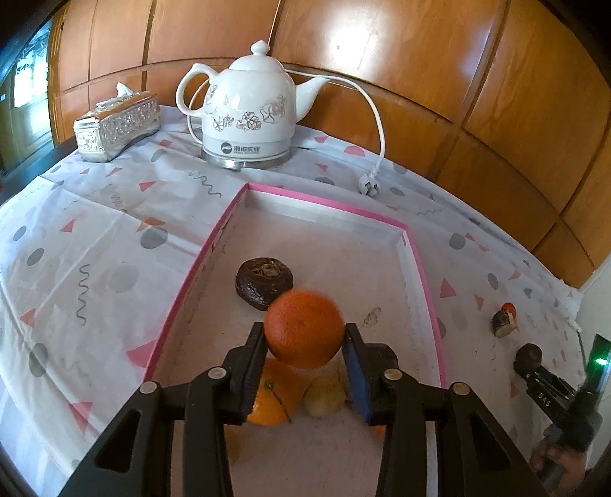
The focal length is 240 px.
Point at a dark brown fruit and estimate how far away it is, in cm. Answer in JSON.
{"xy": [264, 282], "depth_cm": 16.2}
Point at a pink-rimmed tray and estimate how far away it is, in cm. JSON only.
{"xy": [422, 275], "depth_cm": 20.1}
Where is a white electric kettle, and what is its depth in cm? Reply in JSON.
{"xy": [248, 111], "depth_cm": 25.3}
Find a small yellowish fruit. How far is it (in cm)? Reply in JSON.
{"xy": [325, 396], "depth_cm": 11.8}
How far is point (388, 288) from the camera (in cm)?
21.6
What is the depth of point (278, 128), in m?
0.288
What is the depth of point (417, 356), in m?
0.170
